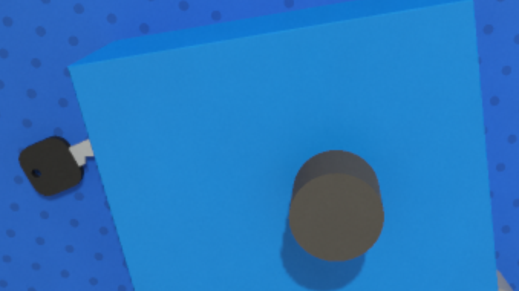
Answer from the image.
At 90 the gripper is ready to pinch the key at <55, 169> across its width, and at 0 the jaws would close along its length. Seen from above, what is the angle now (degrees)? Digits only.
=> 22
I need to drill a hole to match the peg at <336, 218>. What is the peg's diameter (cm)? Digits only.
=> 3
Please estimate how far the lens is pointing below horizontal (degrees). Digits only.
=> 72
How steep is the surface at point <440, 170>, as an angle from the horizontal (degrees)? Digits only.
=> 0
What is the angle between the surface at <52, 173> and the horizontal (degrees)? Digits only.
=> 0
